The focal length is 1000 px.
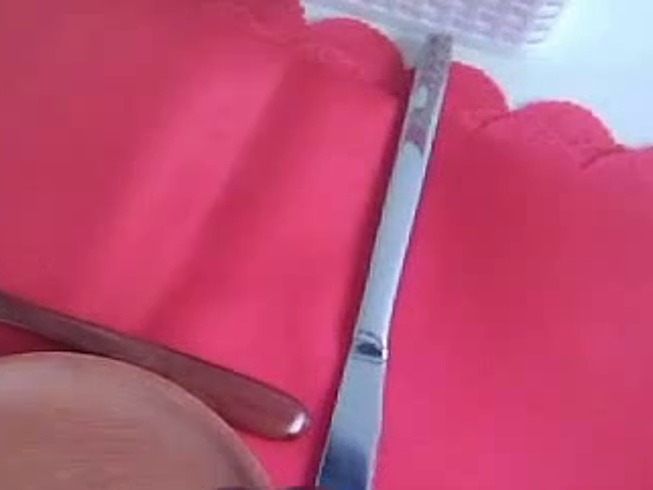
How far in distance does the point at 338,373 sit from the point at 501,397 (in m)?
0.048

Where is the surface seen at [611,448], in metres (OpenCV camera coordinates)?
(0.080, 0.058, 0.289)

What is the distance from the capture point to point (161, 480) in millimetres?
280

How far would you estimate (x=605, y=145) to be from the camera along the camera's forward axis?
12.90 inches

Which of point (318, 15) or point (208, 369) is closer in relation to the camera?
point (208, 369)

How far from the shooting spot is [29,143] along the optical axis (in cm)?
33.0

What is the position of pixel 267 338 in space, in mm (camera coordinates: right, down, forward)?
(-18, 28, 303)

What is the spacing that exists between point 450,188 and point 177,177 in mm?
87

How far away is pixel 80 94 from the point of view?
0.336 metres

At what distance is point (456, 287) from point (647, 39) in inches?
4.35

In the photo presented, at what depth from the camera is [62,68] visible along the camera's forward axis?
0.340 m

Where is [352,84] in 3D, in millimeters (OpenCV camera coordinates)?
(9, -53, 335)

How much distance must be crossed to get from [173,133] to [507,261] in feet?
0.377

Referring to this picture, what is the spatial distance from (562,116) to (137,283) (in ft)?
0.481

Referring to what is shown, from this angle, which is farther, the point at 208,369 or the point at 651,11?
the point at 651,11

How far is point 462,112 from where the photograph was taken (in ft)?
1.088

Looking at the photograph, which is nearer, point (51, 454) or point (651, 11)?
point (51, 454)

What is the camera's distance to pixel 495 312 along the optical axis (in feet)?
0.998

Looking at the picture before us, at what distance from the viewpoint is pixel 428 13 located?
0.334m

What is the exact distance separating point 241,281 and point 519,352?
0.284ft

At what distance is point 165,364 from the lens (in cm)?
29.8
